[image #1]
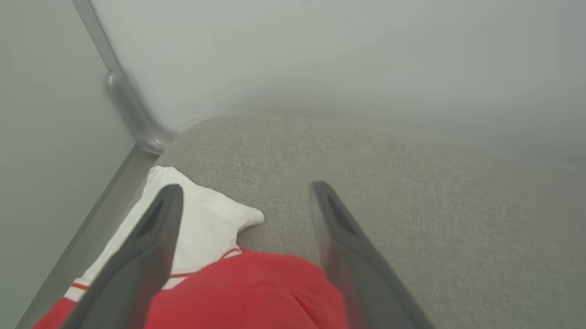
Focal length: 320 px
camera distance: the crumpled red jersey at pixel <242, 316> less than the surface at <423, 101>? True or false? True
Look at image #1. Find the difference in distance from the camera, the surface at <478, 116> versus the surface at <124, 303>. Around 0.397 m
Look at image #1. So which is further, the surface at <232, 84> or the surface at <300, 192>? The surface at <232, 84>
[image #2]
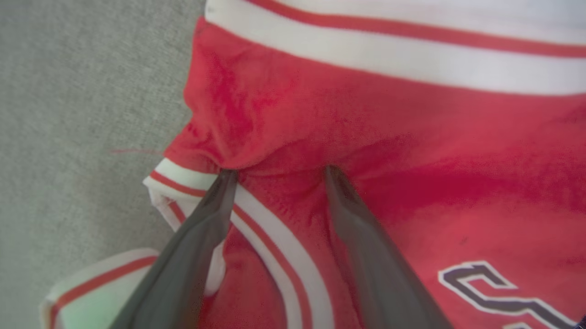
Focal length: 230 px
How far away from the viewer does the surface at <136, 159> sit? Around 0.093 m
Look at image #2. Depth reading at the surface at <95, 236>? Around 0.109 m
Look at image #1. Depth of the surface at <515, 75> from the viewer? Around 0.407 m
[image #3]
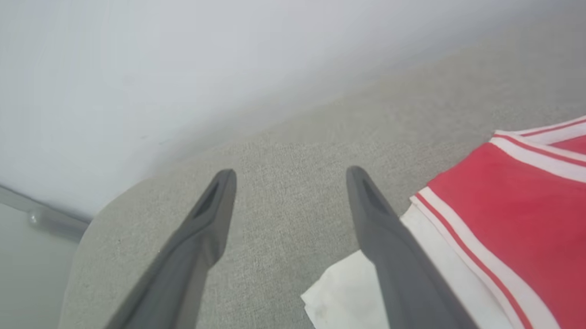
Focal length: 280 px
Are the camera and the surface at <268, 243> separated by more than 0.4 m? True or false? False
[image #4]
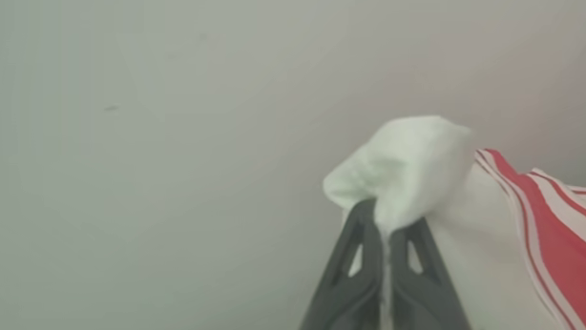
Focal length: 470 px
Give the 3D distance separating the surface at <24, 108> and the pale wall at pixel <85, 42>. Around 0.064 m
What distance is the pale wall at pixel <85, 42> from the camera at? Around 0.334 m
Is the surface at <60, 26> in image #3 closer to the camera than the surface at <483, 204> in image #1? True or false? False
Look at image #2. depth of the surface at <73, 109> Around 0.088 m
